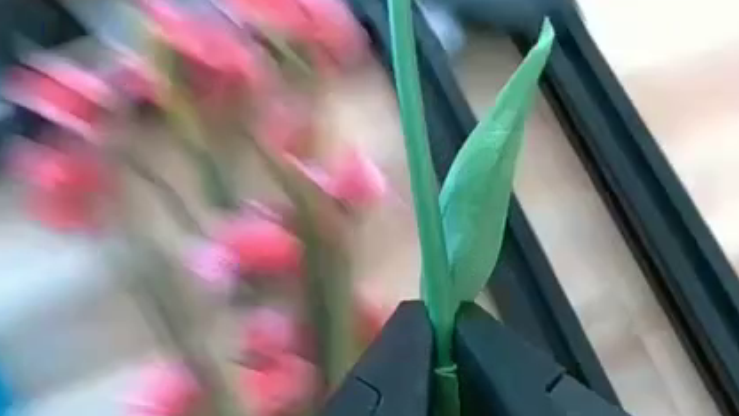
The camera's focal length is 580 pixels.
Is the leaf @ 491,175 more remote from the camera than the spot at pixel 372,303?
=> No
How far away does the spot at pixel 196,139 sit from the point where this was shot? Roughly is fine. Write numbers in words.
=> Twenty-two centimetres
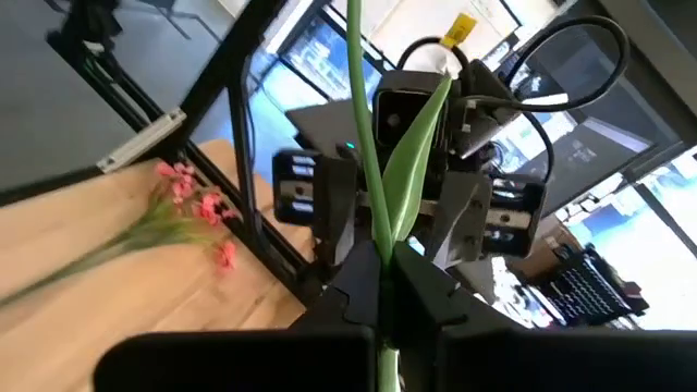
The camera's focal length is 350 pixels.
How far away does the spot at pixel 542,302 sit from the point where this was shot? Roughly is fine. Write numbers in words.
=> Two hundred seventeen centimetres
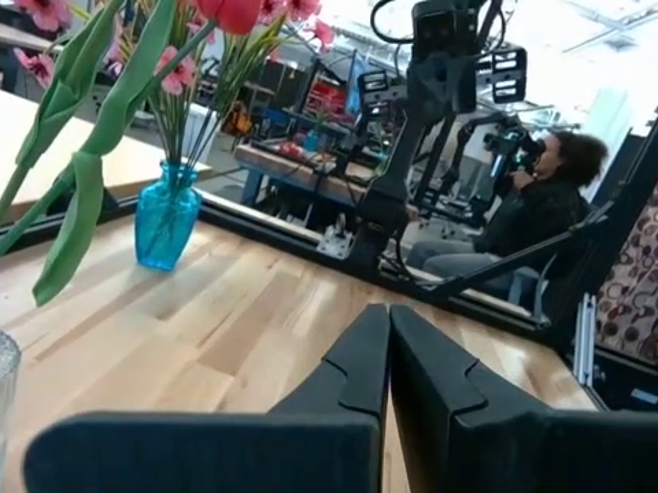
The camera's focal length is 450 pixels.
How far away does the spot at pixel 627,301 sit from the point where this was shot? Roughly is fine. Write numbers in words.
=> Two hundred ninety-four centimetres
